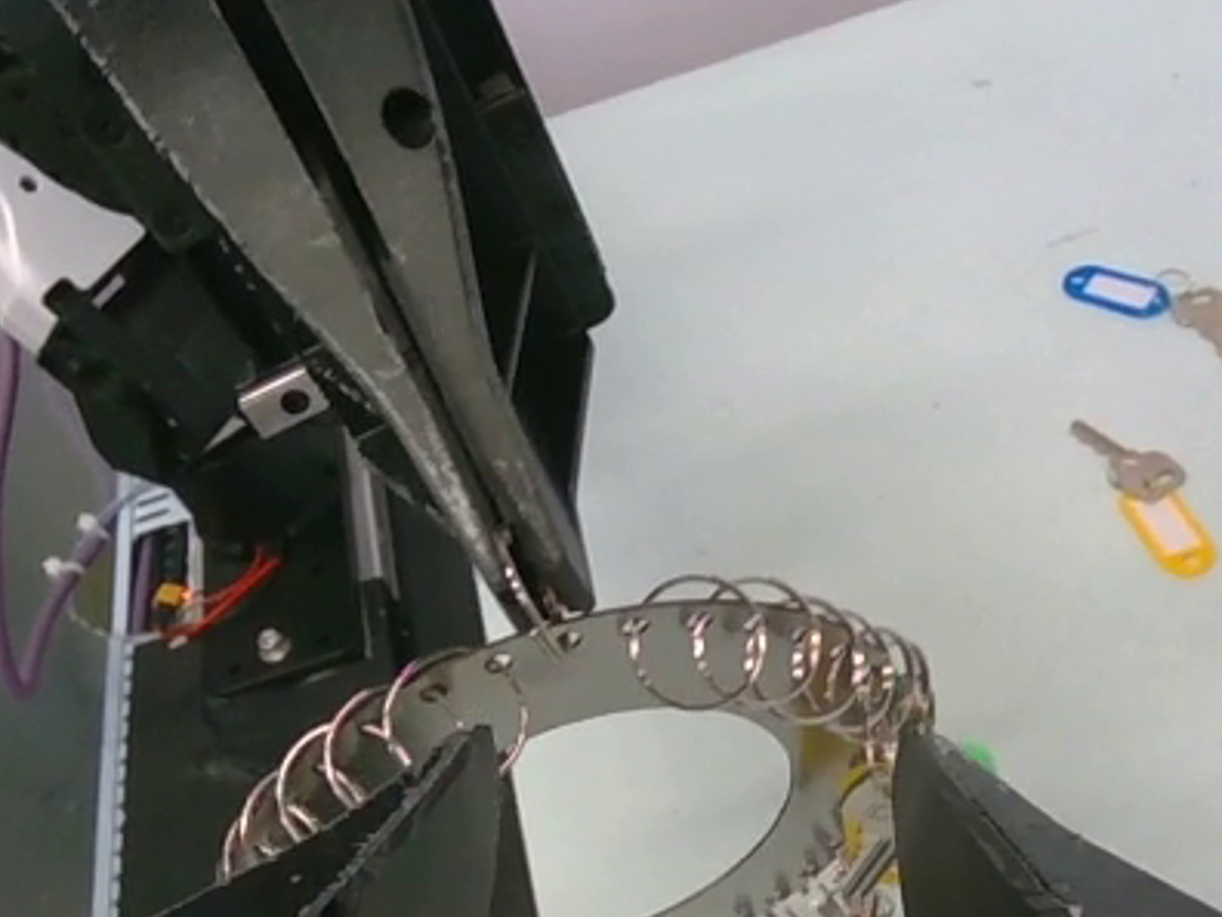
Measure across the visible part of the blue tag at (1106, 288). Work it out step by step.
True size ≈ 4.8 cm
Endpoints: (1063, 278), (1168, 304)
Size in pixels = √((1168 - 1063)² + (304 - 278)²) = 108 px
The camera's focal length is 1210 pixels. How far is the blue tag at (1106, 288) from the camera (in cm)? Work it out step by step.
Depth = focal length × true size / size in pixels = 1210 × 4.8 / 108 = 53.8 cm
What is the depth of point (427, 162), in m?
0.186
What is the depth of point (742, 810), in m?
0.437
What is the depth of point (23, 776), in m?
0.510
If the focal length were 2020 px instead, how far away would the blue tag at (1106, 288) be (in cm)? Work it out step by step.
Depth = focal length × true size / size in pixels = 2020 × 4.8 / 108 = 89.8 cm
